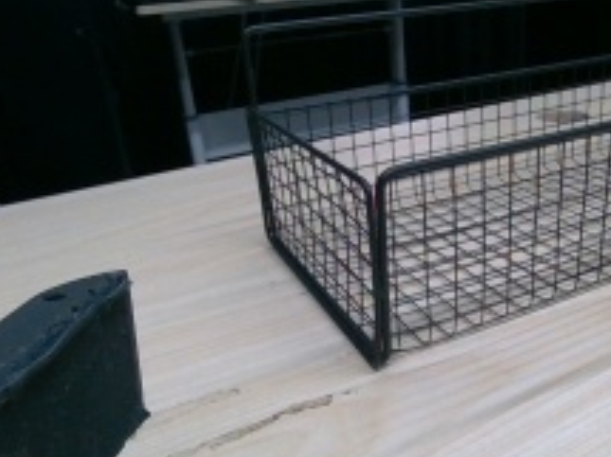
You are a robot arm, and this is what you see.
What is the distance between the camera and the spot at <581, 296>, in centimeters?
26.4
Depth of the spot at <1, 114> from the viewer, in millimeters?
1757
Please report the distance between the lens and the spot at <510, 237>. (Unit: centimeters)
30.7
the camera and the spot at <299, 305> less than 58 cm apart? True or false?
True
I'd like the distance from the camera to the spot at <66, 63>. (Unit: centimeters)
163.6
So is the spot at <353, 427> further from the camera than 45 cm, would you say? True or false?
False
